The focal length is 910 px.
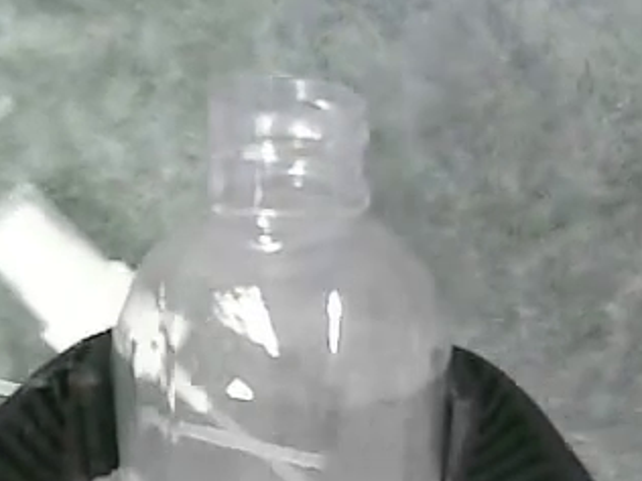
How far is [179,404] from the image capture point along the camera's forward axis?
12.0cm

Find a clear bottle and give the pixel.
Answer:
(279, 226)

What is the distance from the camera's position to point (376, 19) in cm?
19.8

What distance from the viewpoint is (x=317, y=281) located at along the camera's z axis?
0.122 meters

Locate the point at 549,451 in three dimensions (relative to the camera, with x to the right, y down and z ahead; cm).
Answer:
(2.7, 2.5, 11.0)

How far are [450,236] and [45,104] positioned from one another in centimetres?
9.4

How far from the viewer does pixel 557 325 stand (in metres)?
0.221

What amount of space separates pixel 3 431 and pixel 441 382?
5.7 centimetres

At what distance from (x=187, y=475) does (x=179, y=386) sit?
12 mm

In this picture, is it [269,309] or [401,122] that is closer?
[269,309]

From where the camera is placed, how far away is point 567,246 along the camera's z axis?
217 mm

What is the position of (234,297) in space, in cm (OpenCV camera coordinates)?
(-1.1, 0.8, 12.1)

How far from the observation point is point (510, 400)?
0.121 meters

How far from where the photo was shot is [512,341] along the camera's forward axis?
220mm

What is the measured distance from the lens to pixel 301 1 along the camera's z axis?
194 mm

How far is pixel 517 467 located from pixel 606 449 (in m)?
0.135

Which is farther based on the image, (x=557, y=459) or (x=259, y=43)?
(x=259, y=43)
